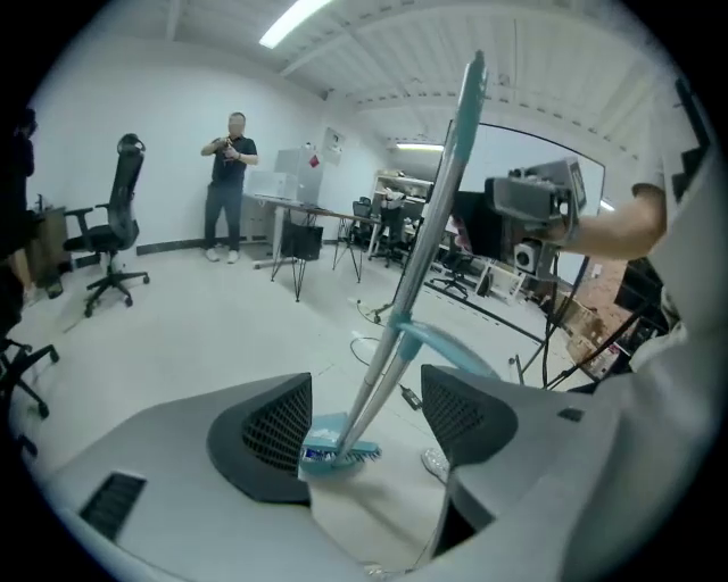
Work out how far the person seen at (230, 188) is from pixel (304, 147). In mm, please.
1153 mm.
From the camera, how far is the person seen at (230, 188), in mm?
1339 mm.
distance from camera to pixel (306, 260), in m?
2.277 m.
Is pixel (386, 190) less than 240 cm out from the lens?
Nope.
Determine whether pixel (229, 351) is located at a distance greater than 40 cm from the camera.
Yep.
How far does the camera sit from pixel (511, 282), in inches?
125.9 in.
